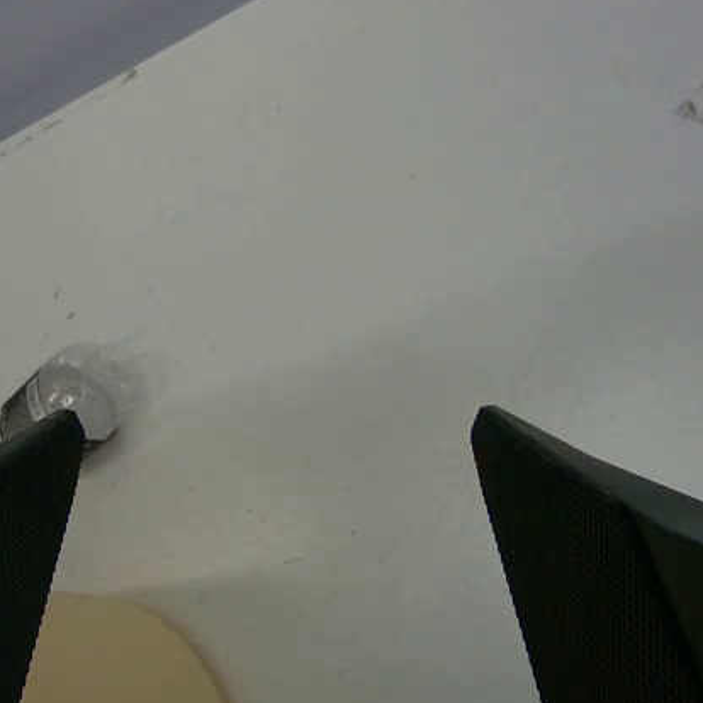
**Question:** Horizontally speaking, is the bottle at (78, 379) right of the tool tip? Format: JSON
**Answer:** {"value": false}

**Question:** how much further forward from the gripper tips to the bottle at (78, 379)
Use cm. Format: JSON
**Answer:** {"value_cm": 15.8}

